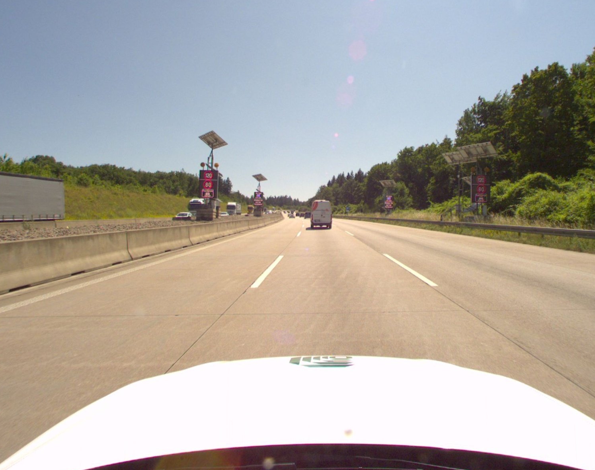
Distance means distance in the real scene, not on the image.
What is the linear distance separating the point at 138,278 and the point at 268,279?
3266mm

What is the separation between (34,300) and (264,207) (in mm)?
53364

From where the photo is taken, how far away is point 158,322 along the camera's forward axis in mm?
5770

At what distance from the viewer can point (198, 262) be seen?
42.0 ft

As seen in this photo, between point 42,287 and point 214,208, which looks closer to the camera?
point 42,287

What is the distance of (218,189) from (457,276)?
22.4m

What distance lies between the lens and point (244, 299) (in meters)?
7.11

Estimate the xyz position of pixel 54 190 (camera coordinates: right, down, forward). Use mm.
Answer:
(-17387, -3219, 28484)

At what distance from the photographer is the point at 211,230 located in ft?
78.3

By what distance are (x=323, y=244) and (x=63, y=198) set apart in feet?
71.7

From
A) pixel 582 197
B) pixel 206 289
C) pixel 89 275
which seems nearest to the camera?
pixel 206 289

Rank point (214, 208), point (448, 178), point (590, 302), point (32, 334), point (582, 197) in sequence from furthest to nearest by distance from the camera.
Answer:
point (448, 178) → point (214, 208) → point (582, 197) → point (590, 302) → point (32, 334)

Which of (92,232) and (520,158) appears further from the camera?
(520,158)

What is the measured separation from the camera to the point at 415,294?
708 centimetres

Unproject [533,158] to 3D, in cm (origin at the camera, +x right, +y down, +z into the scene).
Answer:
(3089, -985, 4839)

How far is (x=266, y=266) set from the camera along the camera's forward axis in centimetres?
1122

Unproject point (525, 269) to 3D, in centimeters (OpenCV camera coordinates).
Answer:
(574, 85, 950)

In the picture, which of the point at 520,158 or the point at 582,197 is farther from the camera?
the point at 520,158

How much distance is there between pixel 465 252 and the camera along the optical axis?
13.8 m

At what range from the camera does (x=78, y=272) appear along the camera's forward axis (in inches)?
418

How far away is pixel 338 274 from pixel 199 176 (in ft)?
70.5

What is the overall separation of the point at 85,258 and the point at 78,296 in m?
3.85

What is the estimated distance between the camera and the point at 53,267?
9863 mm
